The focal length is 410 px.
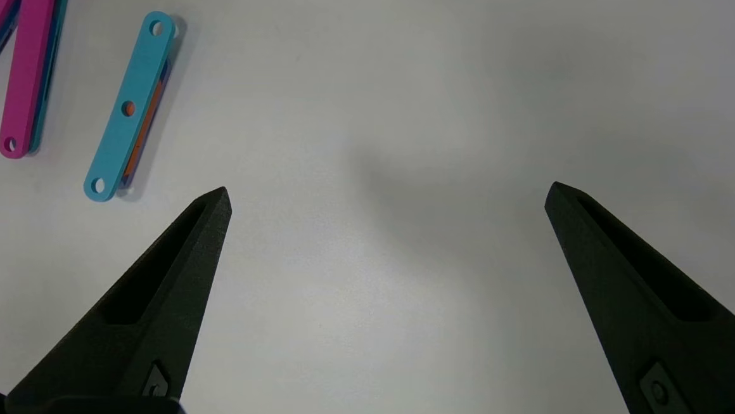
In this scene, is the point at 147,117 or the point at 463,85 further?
the point at 147,117

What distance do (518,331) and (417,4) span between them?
0.605ft

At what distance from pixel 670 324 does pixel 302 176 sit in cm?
19.1

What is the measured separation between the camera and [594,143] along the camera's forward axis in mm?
215

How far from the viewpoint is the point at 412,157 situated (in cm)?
22.8

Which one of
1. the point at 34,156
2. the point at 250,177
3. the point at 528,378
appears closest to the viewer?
the point at 528,378

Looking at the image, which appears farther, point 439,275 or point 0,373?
point 0,373

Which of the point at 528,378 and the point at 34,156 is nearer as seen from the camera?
the point at 528,378

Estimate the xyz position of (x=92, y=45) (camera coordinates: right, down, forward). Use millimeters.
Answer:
(-176, -103, 259)

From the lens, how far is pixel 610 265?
0.301ft

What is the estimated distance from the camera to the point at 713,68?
0.681ft

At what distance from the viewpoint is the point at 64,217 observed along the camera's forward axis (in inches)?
10.32

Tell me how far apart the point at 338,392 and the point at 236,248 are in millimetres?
102

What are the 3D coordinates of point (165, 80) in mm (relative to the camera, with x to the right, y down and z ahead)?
(-124, -78, 251)

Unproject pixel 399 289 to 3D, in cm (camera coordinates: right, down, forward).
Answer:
(1.7, 4.6, 22.7)

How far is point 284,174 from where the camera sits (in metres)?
0.239

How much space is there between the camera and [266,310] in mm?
239

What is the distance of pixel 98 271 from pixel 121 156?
0.254 feet

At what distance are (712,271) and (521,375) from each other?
10.6 cm

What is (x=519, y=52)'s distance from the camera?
0.725 ft

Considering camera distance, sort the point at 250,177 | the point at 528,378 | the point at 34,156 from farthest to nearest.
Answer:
1. the point at 34,156
2. the point at 250,177
3. the point at 528,378

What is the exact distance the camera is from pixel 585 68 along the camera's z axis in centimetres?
21.6

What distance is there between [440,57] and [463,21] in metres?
0.022
